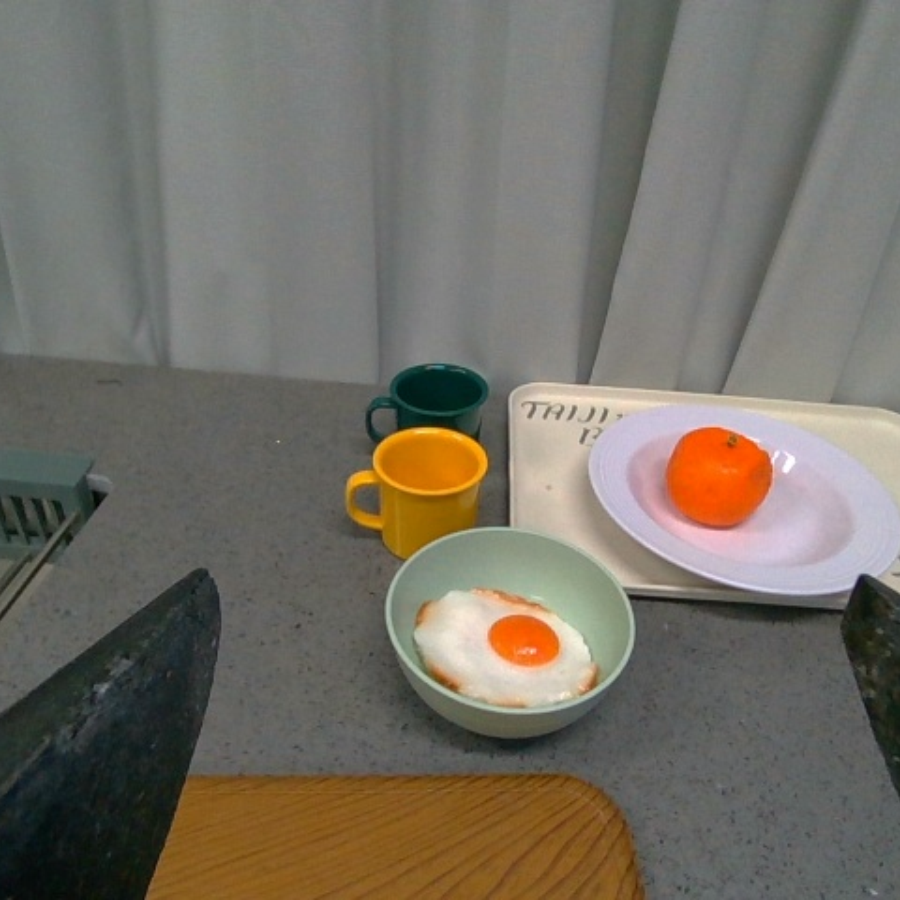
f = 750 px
The gripper's remaining advance to be level with the green bowl near (539,567) is 289 mm.
Looking down the gripper's axis, the fingertips are behind the yellow mug near (430,469) by 387 mm.
The lateral offset of the yellow mug near (430,469) from the gripper fingertips is 28 mm to the left.
To bring the tool in line with the green bowl near (539,567), nudge it right.
The up/down move of the end effector in its own frame that lines it up with the fried egg near (492,645) is 238 mm down.
From where the picture was taken, the fried egg near (492,645) is about 427 mm away.
